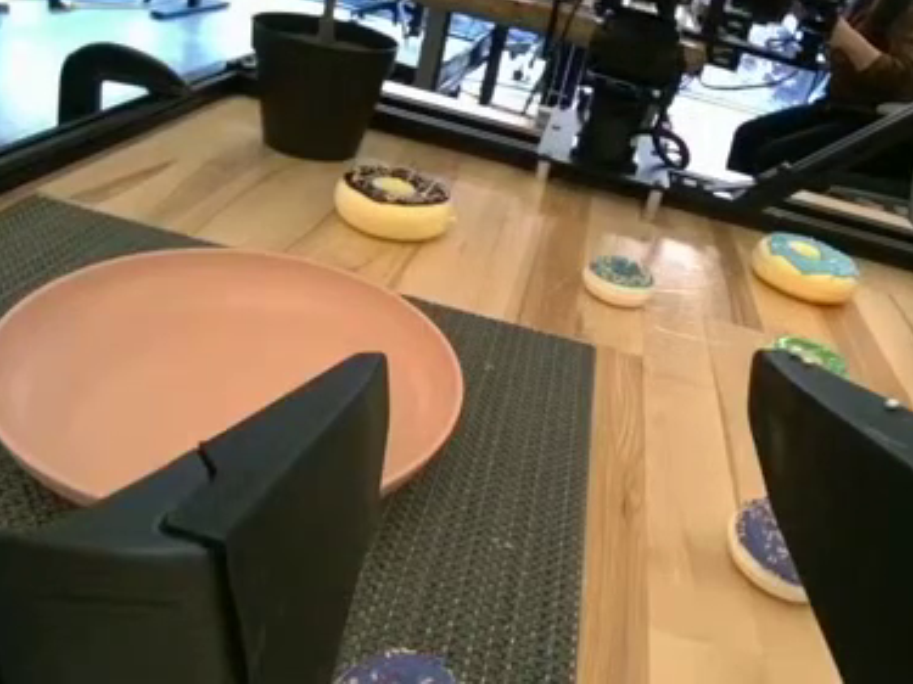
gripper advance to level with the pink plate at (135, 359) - 22 cm.
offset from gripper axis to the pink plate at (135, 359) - 18 cm left, 11 cm down.
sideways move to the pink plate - 18 cm left.
